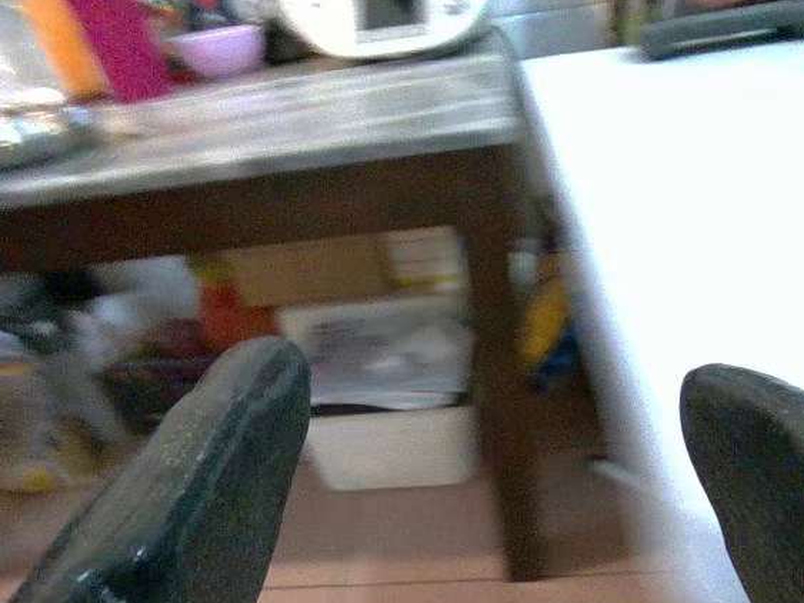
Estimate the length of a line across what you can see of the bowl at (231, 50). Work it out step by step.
True span ≈ 12.8 cm
Opposite edges: (183, 59), (265, 45)
Span in the image = √((265 − 183)² + (59 − 45)²) = 83 px
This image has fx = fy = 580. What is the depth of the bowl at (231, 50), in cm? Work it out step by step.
Distance from the camera = focal length × true span ÷ span in the image = 580 × 12.8 ÷ 83 = 89.4 cm
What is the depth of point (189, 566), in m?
0.06
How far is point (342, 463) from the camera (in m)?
1.04
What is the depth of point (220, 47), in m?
0.89
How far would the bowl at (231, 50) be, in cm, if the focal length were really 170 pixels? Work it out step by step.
Distance from the camera = focal length × true span ÷ span in the image = 170 × 12.8 ÷ 83 = 26.2 cm
